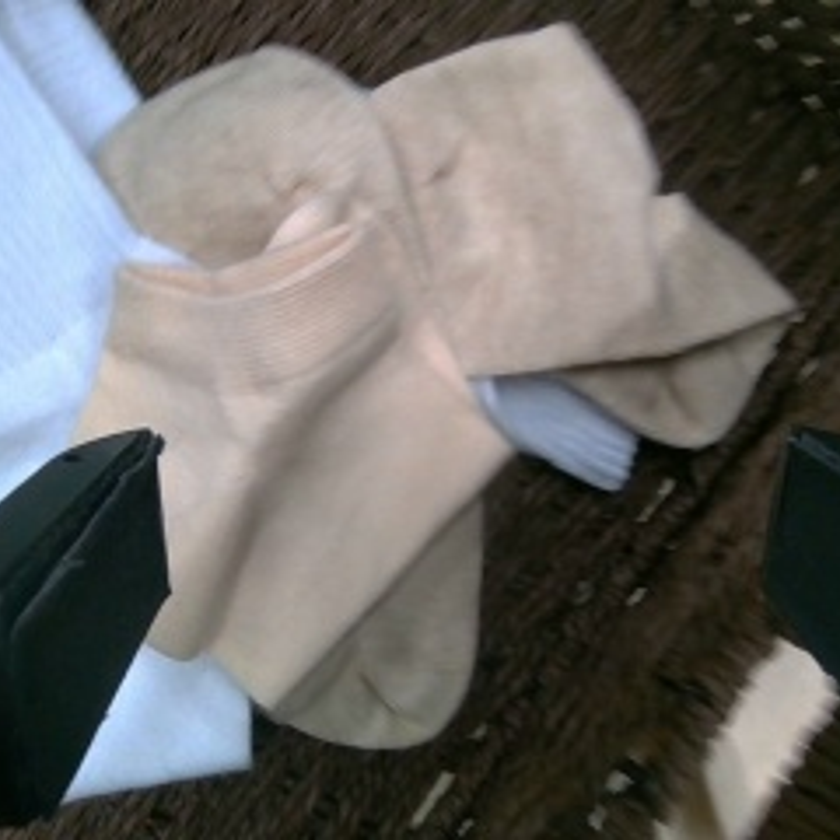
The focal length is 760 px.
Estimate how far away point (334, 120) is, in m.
0.17
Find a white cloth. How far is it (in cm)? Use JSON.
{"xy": [12, 243], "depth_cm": 16.4}
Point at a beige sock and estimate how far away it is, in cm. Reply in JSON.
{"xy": [274, 355], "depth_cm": 14.5}
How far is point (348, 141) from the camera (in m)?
0.17
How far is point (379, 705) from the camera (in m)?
0.18
